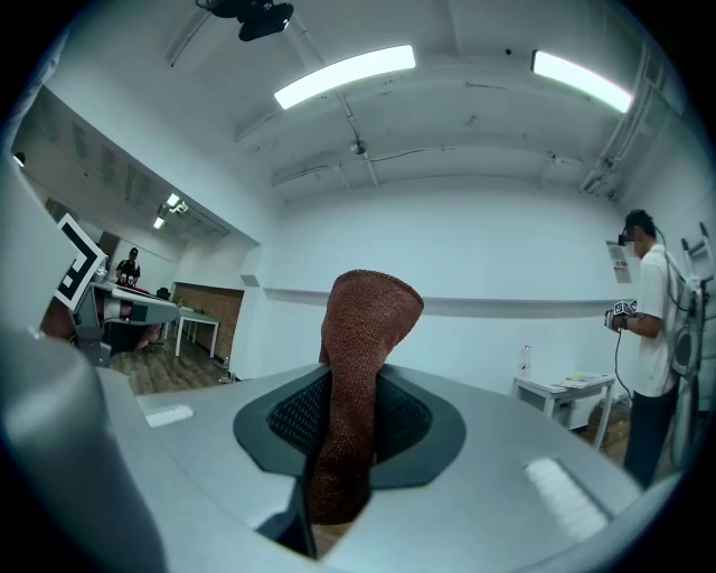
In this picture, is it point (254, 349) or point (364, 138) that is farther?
point (254, 349)

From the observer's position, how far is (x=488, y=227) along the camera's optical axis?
1397mm

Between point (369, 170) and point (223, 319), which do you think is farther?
point (223, 319)

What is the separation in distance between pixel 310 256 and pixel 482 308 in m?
1.931

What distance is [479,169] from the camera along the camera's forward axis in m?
1.507

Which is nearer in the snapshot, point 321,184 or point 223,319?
point 321,184

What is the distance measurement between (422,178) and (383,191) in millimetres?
524

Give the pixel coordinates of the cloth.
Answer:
(358,369)

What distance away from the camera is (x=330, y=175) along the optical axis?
202.6 cm

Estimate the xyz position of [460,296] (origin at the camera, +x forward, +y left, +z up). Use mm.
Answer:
(1321, -880, -117)

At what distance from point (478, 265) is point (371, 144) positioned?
1812 millimetres

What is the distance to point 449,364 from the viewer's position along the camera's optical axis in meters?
1.304

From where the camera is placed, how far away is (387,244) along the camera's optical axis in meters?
1.712

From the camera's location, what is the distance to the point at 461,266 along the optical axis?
139.0cm

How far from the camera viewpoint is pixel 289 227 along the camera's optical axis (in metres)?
2.346

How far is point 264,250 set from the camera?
219.9cm

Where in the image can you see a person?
(655, 347)

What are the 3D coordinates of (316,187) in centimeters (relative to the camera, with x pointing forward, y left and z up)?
(225.3, 61.5, 139.4)

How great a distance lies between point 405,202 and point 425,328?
1397 mm
